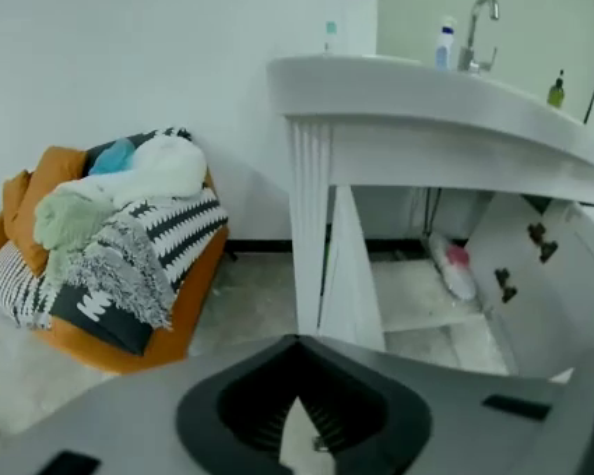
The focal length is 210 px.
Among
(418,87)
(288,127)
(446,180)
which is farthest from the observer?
(446,180)

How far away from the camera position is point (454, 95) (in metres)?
0.146

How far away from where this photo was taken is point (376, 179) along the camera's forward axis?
24.5cm

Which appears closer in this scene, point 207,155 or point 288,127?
point 288,127

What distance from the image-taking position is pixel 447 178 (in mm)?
237

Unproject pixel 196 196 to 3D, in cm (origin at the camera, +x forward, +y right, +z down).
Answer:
(58.3, -29.7, -12.1)

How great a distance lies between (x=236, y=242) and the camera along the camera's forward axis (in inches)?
41.51

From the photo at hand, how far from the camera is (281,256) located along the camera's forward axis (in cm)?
107.1

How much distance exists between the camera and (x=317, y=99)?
0.535ft

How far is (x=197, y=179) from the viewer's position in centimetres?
55.3

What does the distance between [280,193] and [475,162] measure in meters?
0.681

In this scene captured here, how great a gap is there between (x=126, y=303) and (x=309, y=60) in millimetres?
480

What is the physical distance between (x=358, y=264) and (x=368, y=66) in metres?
0.173

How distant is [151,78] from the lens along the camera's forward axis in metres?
0.515

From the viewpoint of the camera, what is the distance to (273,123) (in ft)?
2.101

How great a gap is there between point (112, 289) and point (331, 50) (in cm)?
71.8

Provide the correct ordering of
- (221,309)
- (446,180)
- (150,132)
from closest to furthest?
(446,180) < (150,132) < (221,309)

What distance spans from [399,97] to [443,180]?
0.143 m

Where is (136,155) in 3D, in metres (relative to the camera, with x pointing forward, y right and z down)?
(0.597, -0.553, -0.280)

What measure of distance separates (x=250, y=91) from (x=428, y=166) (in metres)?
0.586

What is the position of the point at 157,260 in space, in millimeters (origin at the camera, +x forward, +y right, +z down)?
(428, -316, 53)

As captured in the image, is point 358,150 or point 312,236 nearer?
point 358,150

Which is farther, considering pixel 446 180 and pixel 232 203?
pixel 232 203
